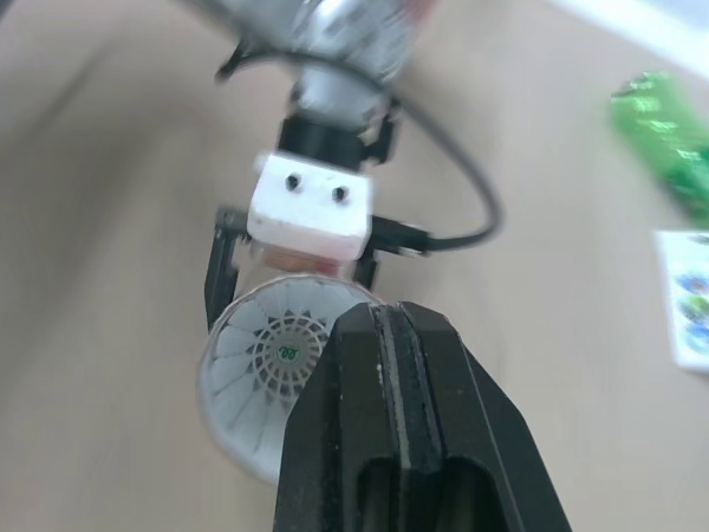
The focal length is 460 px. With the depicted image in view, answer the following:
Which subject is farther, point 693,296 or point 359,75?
point 693,296

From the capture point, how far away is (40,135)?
286mm

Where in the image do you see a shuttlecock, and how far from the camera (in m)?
[278, 354], 0.145 m

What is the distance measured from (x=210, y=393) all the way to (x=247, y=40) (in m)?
0.16

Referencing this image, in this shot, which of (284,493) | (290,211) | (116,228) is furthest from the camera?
(116,228)

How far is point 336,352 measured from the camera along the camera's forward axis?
7.4cm

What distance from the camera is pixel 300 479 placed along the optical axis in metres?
0.06

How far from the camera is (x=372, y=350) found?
0.236 ft

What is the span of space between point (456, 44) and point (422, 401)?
476 millimetres

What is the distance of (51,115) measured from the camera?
294 mm

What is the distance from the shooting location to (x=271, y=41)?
204 mm

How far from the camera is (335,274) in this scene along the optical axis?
18.2 cm

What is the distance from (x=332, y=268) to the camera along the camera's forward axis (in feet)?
0.59

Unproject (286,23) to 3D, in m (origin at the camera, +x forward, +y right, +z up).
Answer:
(0.201, -0.030, 0.106)

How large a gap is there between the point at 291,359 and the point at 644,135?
1.594ft

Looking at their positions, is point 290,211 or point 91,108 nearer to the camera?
point 290,211

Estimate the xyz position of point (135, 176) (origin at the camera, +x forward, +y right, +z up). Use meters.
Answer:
(0.296, -0.142, 0.058)

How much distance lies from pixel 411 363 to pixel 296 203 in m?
0.11
